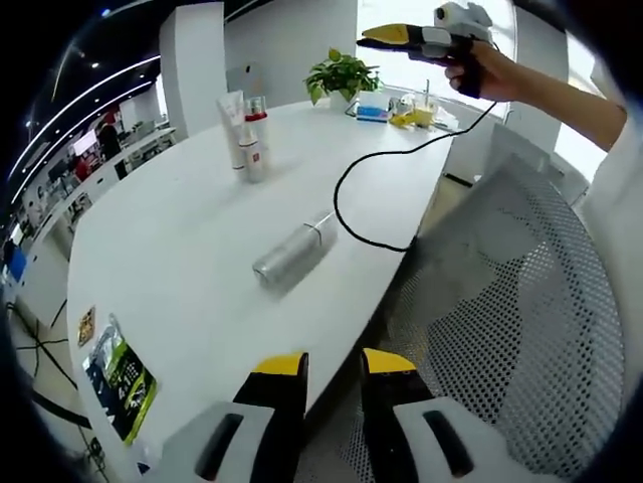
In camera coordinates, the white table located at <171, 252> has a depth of 10 inches.
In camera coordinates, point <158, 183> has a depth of 17 inches.
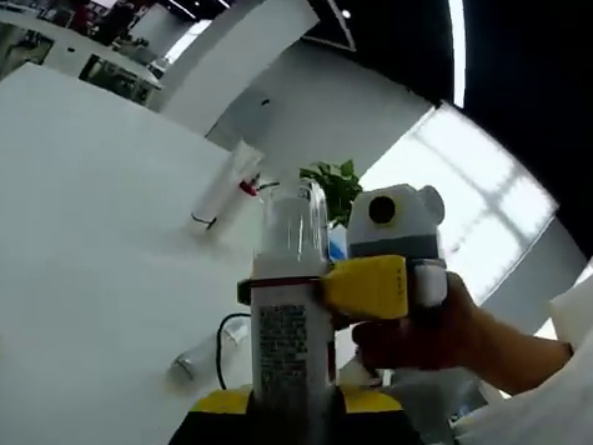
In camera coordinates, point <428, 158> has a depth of 100 inches.
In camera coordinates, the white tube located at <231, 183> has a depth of 17 inches.
